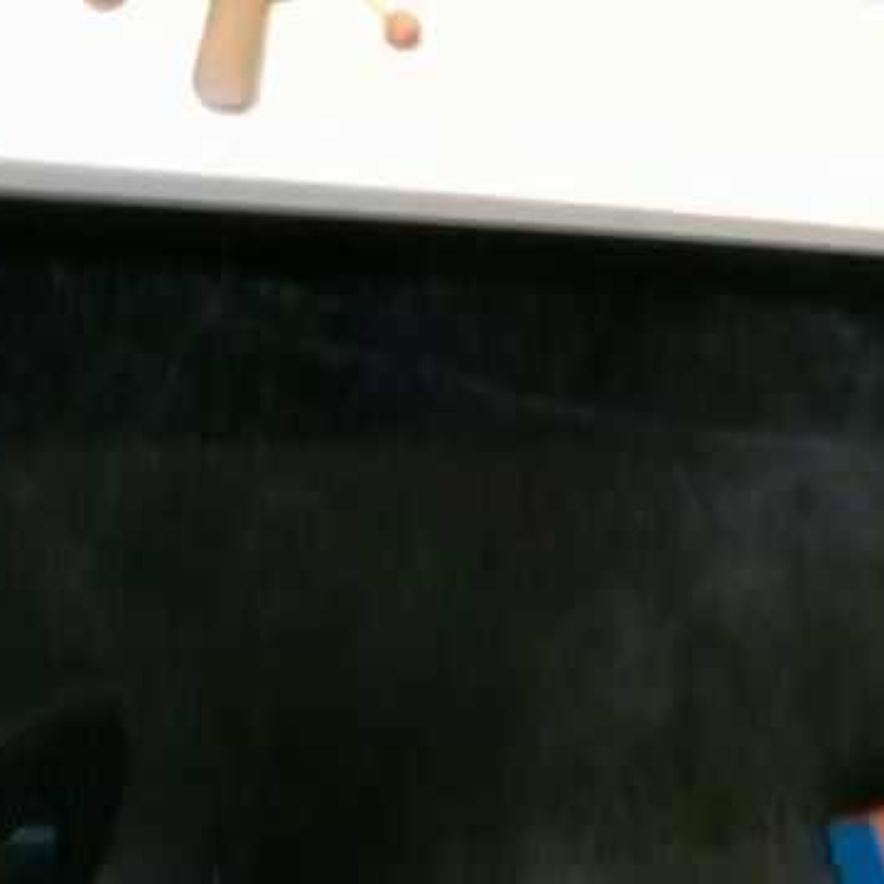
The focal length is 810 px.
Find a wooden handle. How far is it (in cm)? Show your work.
Position in the image: (229, 62)
Edge pixels: (200, 49), (261, 57)
Span in the image = √((261 - 200)² + (57 - 49)²) = 62 px
Real span ≈ 1.7 cm
Depth = focal length × real span / span in the image = 810 × 1.7 / 62 = 22.2 cm
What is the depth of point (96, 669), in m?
0.238
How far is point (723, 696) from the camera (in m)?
0.278
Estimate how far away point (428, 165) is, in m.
0.240
